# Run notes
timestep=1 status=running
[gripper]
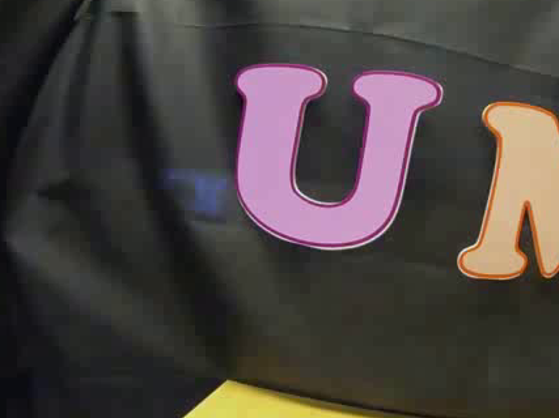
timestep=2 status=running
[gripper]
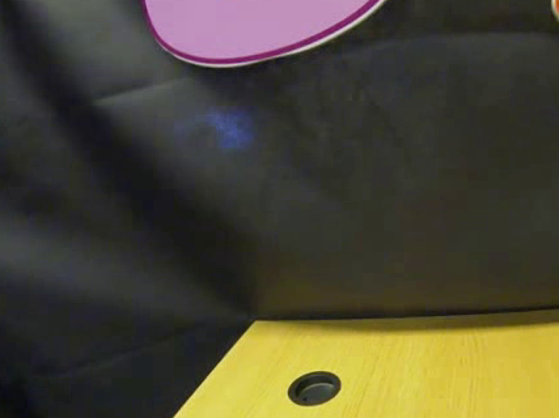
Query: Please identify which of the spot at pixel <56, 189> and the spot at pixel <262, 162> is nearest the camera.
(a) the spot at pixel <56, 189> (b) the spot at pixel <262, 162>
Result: b
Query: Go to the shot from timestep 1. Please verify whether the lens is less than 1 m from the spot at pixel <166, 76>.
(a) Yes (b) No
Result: a
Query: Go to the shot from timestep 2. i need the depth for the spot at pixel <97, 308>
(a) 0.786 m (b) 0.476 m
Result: b
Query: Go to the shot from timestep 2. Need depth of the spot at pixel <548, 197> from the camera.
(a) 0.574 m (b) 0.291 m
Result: b
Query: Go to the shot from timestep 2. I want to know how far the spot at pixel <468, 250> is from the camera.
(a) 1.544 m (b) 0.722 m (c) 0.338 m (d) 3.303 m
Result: c
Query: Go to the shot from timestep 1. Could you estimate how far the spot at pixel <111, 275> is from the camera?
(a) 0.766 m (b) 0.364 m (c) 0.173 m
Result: a
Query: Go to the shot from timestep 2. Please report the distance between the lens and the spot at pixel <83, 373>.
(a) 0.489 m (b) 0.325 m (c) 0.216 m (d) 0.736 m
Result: a
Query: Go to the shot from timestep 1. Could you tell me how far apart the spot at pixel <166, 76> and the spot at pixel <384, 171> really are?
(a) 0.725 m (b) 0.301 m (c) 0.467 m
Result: c
